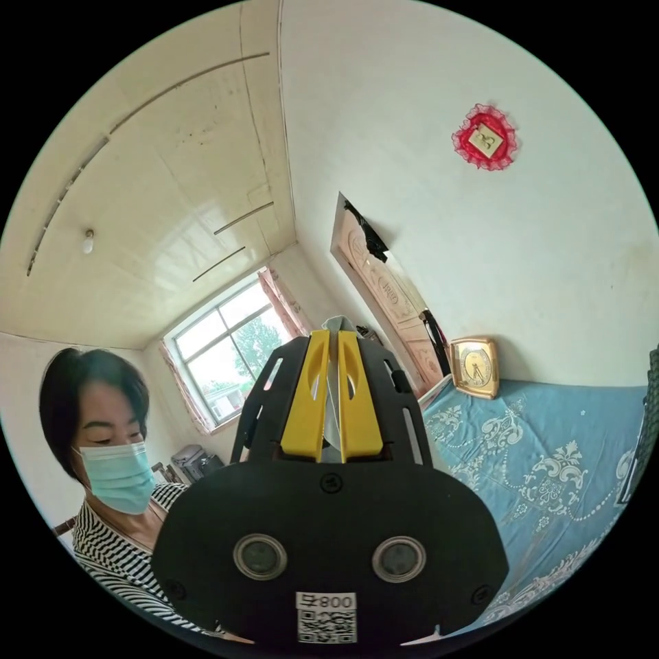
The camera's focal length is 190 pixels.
How far is the surface at [176, 456] from where the picture was taken?
Approximately 2.62 metres

Looking at this photo, what's the depth of the surface at [454, 297]?
Approximately 0.93 metres

Which one is more in the foreground, the surface at [489, 296] or the surface at [252, 364]?
The surface at [489, 296]

What's the camera's distance to the surface at [311, 298]?
Approximately 3.10 metres

camera to the surface at [182, 307] distance pls
Approximately 2.99 metres

Tell me the distance between the surface at [182, 307] and the surface at [489, 296].
Approximately 4.26 metres

